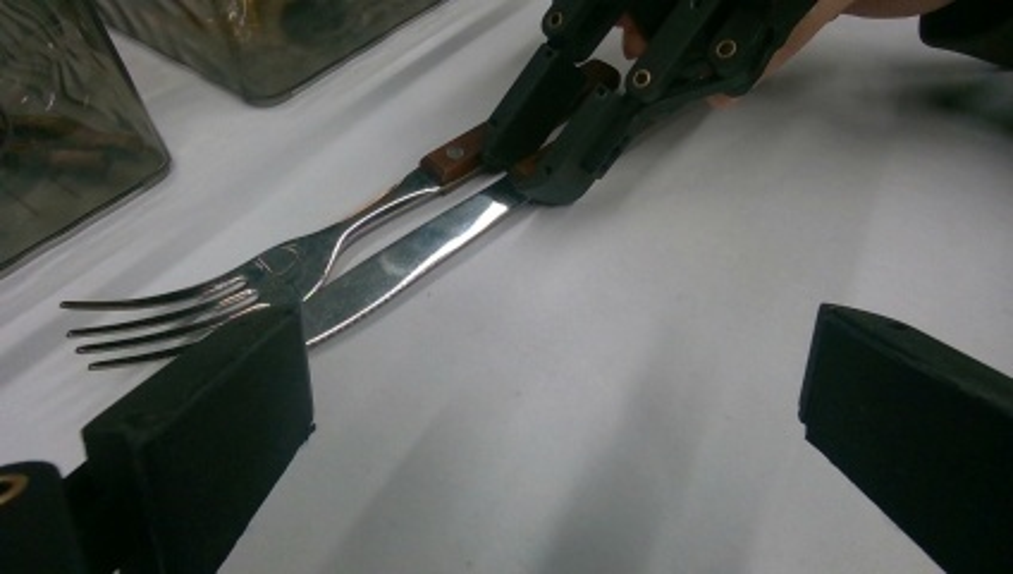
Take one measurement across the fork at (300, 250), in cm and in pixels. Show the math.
Physical size ≈ 11.1 cm
Edge pixels: (102, 336), (462, 182)
Apparent size = √((462 - 102)² + (336 - 182)²) = 392 px
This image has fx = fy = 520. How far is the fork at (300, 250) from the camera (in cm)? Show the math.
Distance = focal length · physical size / apparent size = 520 · 11.1 / 392 = 14.7 cm
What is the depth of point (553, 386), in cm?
14.0
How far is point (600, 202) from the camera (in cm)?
18.4
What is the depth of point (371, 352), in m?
0.140
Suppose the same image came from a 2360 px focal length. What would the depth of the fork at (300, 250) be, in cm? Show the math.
Distance = focal length · physical size / apparent size = 2360 · 11.1 / 392 = 66.8 cm
